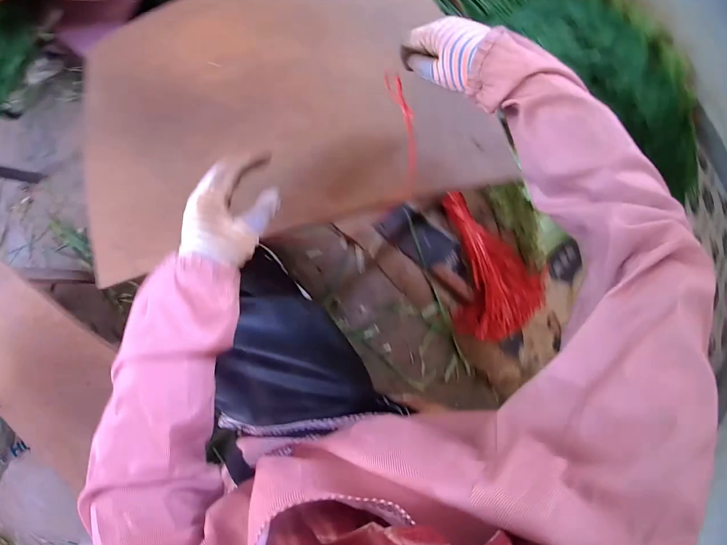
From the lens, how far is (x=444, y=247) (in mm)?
826

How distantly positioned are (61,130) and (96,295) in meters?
0.638

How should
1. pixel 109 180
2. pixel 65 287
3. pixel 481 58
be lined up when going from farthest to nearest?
pixel 65 287 → pixel 109 180 → pixel 481 58

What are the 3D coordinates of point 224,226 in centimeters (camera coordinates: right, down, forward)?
(-11.7, -4.1, 28.3)

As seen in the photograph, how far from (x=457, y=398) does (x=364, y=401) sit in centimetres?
50.8

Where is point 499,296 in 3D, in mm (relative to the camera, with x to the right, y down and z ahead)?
(317, 50, 773)

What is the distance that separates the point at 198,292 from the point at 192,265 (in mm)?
24

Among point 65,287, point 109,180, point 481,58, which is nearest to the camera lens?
point 481,58

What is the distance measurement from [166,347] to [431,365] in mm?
690

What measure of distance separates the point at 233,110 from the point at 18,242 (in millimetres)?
1136

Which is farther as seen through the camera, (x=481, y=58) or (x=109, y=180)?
(x=109, y=180)

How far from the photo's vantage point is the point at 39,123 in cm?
81.5

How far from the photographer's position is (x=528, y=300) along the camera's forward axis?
2.606ft

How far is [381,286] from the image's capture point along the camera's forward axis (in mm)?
830

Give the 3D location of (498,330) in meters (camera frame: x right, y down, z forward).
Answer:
(0.315, 0.127, 0.762)

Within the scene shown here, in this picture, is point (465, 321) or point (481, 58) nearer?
point (481, 58)

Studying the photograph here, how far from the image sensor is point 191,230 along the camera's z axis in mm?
281

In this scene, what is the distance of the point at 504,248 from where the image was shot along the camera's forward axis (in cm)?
81.3

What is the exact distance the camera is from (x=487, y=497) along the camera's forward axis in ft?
0.445

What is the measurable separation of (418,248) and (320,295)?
255 mm

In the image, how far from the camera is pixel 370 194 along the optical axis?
40.3cm

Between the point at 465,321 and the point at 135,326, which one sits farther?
the point at 465,321

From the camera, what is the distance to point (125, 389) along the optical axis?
0.754 feet
